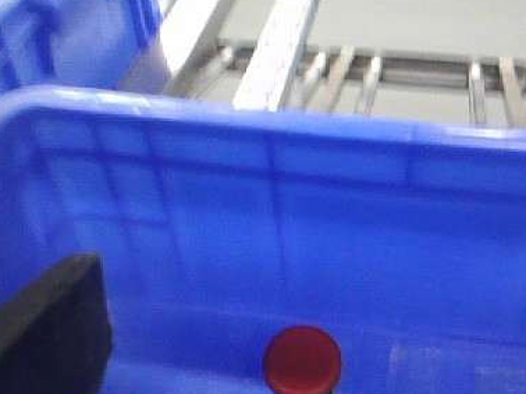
forward distance from fingertips along the tool axis to the dark red button:
0.17 m
the dark red button L-R distance from jaws:
0.01 m left
required lateral move for the blue crate at (400, 235):
Right
axial distance tip to the blue crate at (400, 235):
0.22 m
